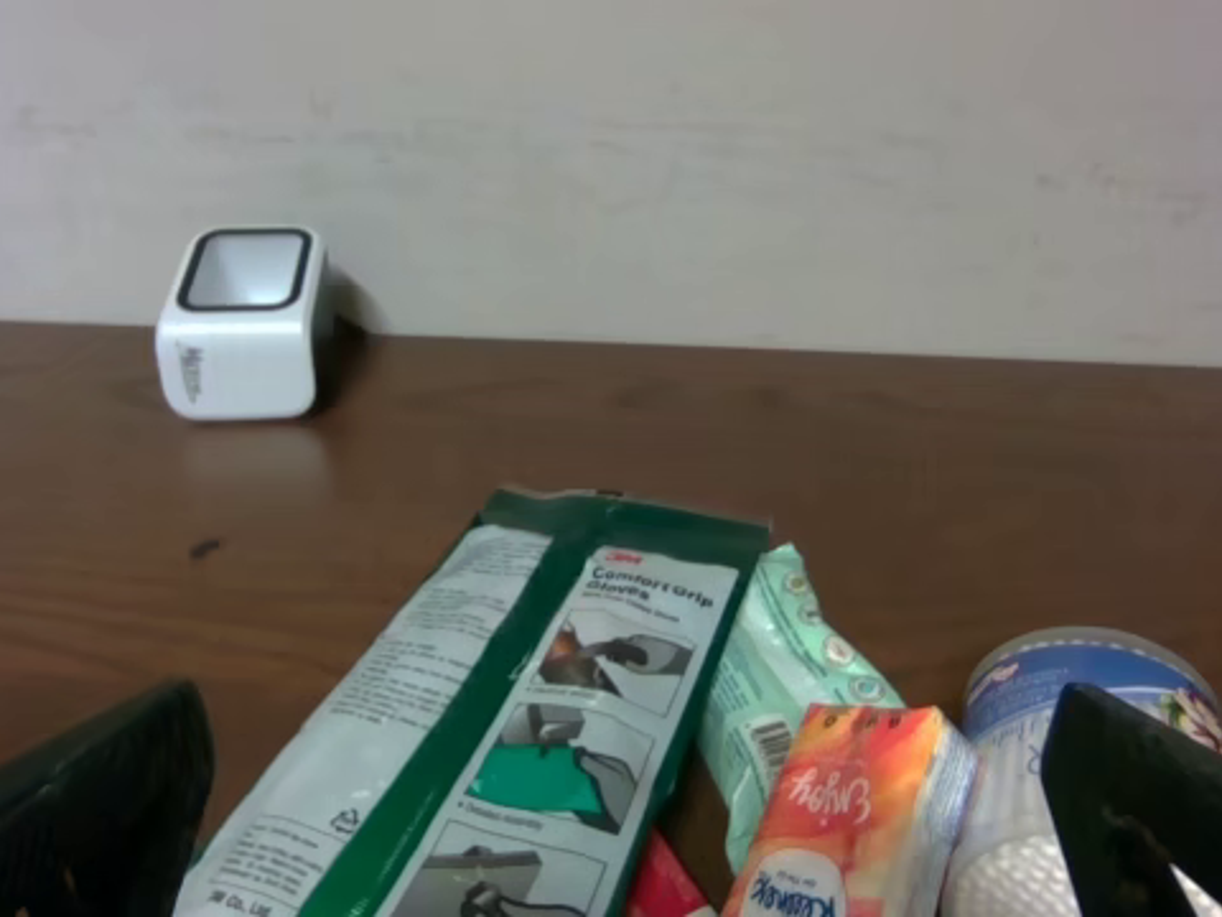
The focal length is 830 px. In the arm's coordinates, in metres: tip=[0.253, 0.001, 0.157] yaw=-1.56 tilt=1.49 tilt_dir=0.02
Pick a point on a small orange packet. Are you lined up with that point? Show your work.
Small orange packet: pixel (871, 790)
Where the gripper would land if lowered straight down: below the image
Gap right in the image ≈ 0.067 m
Gap up in the image ≈ 0.086 m
Image right, in the arm's axes = (cos(yaw), sin(yaw)) = (cos(-1.56), sin(-1.56)) = (0.011, -1.000)
Image up, in the arm's axes = (-sin(yaw), cos(yaw)) = (1.000, 0.011)
Move = gap right × image right + gap up × image up = 0.067 × (0.011, -1.000) + 0.086 × (1.000, 0.011) = (0.087, -0.066) m
Goal = tip + move = (0.253, 0.001) + (0.087, -0.066) = (0.340, -0.065) m
Length of the move = √(0.087² + (-0.066)²) = 0.109 m
Lined up (within 0.02 m)? 0.109 ≥ 0.02, so no
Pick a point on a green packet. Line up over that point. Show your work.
Green packet: pixel (787, 666)
Where the gripper would land if lowered straight down: below the image
Gap right in the image ≈ 0.060 m
Gap up in the image ≈ 0.164 m
Image right, in the arm's axes = (cos(yaw), sin(yaw)) = (cos(-1.56), sin(-1.56)) = (0.011, -1.000)
Image up, in the arm's axes = (-sin(yaw), cos(yaw)) = (1.000, 0.011)
Move = gap right × image right + gap up × image up = 0.060 × (0.011, -1.000) + 0.164 × (1.000, 0.011) = (0.165, -0.058) m
Goal = tip + move = (0.253, 0.001) + (0.165, -0.058) = (0.418, -0.057) m
Length of the move = √(0.165² + (-0.058)²) = 0.175 m
Lined up already (within 0.02 m)? 0.175 ≥ 0.02, so no
